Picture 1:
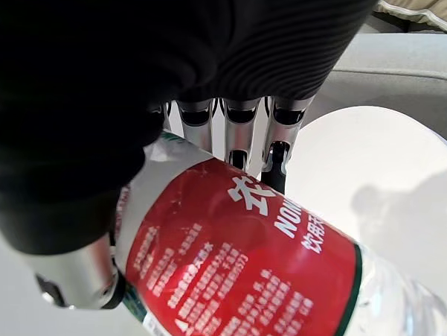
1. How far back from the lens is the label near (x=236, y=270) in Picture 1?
7.2cm
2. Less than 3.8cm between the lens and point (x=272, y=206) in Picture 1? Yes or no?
no
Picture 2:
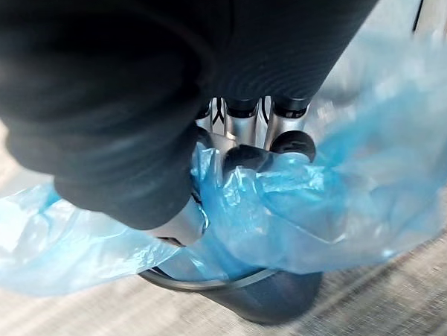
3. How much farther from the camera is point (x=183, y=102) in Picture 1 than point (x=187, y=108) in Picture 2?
5.8cm
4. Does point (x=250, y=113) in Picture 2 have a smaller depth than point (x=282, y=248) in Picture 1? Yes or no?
no
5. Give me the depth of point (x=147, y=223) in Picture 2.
8.1cm
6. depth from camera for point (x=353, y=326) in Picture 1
6.8cm
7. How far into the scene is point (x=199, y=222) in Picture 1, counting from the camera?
7.9cm
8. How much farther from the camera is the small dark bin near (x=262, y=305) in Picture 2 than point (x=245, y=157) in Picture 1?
3.4cm
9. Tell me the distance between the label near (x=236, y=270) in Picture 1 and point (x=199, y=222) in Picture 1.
2.0cm
